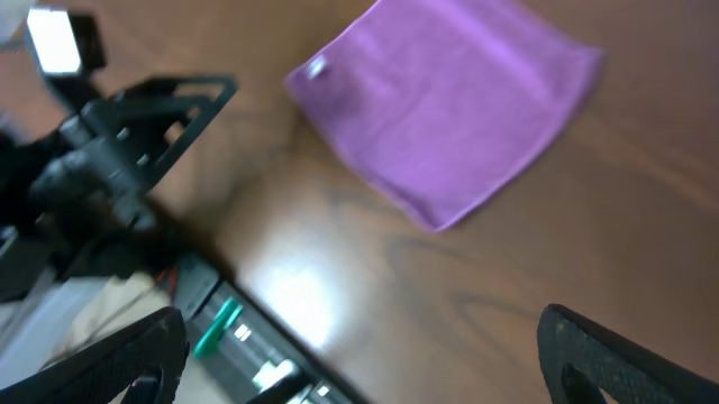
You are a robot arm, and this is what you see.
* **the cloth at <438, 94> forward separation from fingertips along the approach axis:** 15.7 in
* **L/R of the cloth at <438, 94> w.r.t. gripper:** right
